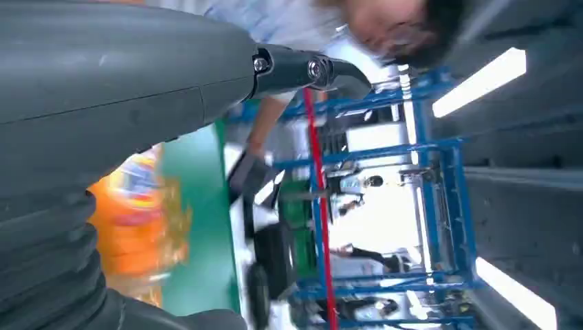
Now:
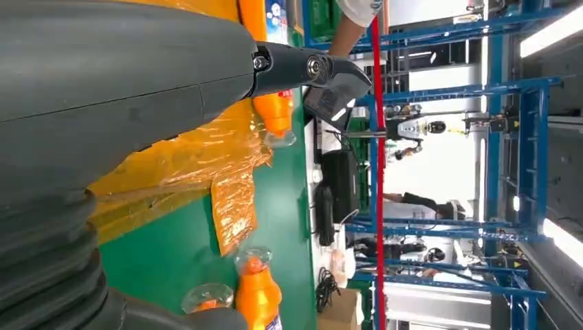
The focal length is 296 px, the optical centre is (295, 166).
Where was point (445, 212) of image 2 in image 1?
[391, 264]
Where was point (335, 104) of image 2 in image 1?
[262, 181]
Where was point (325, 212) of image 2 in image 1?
[258, 298]
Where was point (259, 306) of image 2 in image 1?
out of view
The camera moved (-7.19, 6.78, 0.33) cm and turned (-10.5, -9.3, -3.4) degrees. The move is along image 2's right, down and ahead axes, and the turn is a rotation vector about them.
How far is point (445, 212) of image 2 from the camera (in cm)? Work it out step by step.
Match in image 1: (391, 264)
Lens distortion: small
With the camera's turn undone = (391, 264) rotated by (10.5, 9.3, 3.4) degrees = (437, 218)
Disparity in x = 437 - 445 = -8 px, too small to triangulate
Depth ≈ 272.9 cm
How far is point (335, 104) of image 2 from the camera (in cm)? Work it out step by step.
Match in image 1: (262, 181)
Lens distortion: small
With the camera's turn undone = (262, 181) rotated by (10.5, 9.3, 3.4) degrees = (311, 126)
Disparity in x = 311 - 335 = -24 px
Pixels from centre = 311 - 295 = 16 px
Depth = (focal length * move right - pixels from centre * move ahead) / disparity = (296 * (-7.19) - 16 * 0.33) / (-24) = (-2128.24 - 5.28) / (-24) = -2133.52 / (-24) = 88.9 cm
